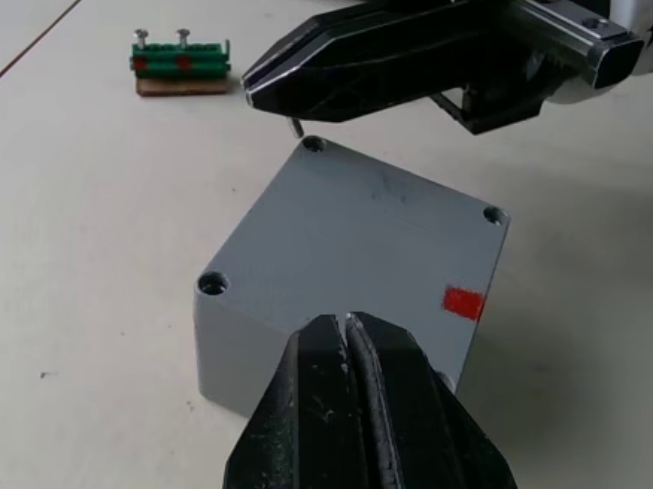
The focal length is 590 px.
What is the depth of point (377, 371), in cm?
7.3
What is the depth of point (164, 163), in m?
0.258
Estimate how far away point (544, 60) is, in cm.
17.4
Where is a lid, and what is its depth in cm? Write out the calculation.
Pixel: (357, 252)
Edges: (218, 251), (468, 349)
Apparent span = sqrt((468 - 218)**2 + (349 - 251)**2) = 269 px
Real span ~ 6.8 cm
Distance from the camera = focal length * real span / apparent span = 590 * 6.8 / 269 = 14.9 cm
